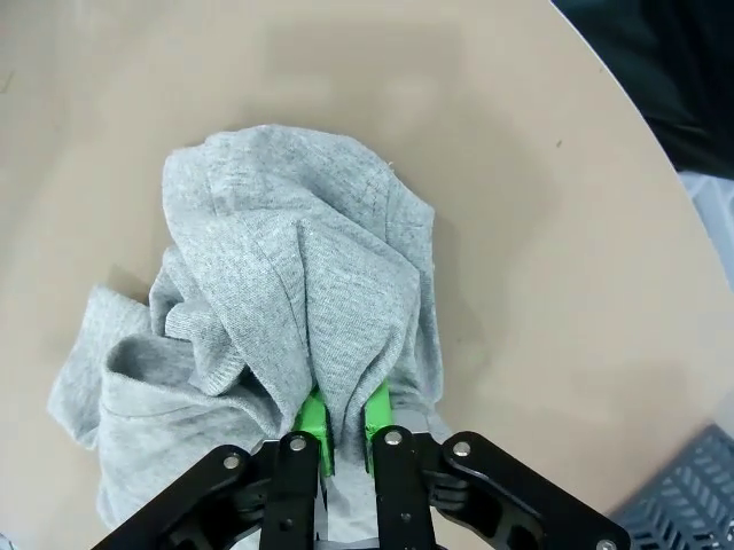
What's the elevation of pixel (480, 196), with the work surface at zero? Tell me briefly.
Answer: It's 0.0in up.
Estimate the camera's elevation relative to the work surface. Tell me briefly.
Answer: The camera is at 6.6in.
